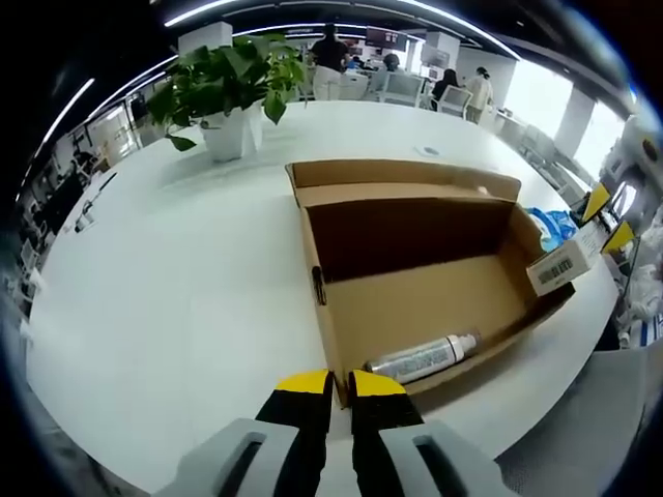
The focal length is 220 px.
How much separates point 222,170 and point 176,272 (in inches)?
10.28

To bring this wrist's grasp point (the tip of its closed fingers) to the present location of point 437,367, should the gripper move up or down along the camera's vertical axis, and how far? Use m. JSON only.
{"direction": "down", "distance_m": 0.033}

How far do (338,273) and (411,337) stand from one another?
0.10m

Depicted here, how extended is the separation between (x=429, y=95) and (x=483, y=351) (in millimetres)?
3300

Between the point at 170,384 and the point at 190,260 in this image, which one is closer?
the point at 170,384

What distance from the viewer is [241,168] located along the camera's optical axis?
14.96 inches

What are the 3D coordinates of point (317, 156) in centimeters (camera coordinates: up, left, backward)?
(23.6, 5.1, -40.7)

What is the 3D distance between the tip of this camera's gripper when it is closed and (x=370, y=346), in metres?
0.08

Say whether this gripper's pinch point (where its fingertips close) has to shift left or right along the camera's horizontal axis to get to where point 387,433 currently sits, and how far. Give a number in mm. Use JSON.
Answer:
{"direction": "right", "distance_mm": 17}

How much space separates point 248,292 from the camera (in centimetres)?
22.8

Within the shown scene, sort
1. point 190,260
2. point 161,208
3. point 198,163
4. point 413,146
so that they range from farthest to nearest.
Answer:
point 413,146 → point 198,163 → point 161,208 → point 190,260

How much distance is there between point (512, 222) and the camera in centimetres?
23.7

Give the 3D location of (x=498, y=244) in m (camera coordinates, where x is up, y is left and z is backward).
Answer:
(0.040, -0.243, -0.274)

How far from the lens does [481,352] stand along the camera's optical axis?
0.641ft

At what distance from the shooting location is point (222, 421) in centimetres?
14.8

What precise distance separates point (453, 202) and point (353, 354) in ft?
0.62

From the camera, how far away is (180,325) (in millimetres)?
197

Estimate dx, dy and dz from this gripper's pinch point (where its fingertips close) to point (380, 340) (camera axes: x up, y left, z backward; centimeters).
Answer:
(-1.7, -4.0, -7.9)

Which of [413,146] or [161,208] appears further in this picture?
[413,146]

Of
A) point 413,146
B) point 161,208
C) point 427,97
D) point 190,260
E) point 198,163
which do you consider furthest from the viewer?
point 427,97

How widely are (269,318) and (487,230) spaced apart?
30.0cm

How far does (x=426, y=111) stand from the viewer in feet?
2.63

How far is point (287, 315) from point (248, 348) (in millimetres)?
54

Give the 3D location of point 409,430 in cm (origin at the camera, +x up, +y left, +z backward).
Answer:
(-5.2, -2.2, -5.5)

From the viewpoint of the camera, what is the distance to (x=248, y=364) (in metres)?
0.18

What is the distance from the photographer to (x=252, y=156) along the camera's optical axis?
409mm

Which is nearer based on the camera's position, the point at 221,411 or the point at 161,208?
the point at 221,411
